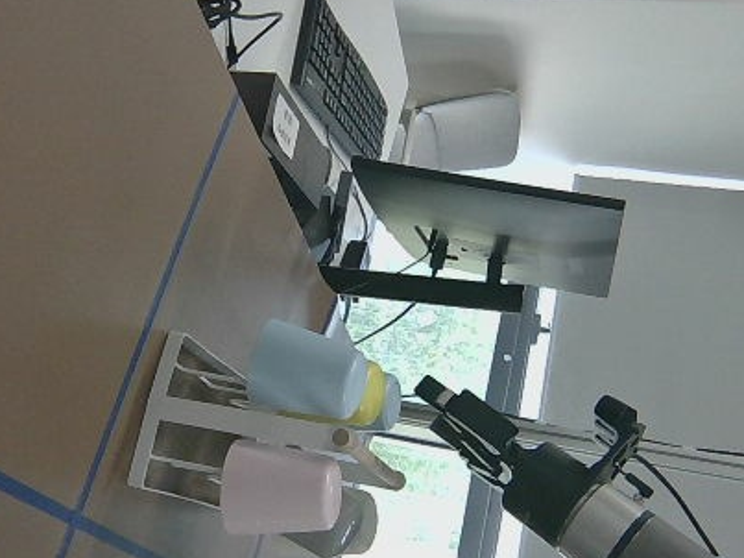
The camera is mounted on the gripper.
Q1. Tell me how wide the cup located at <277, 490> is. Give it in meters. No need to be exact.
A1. 0.09 meters

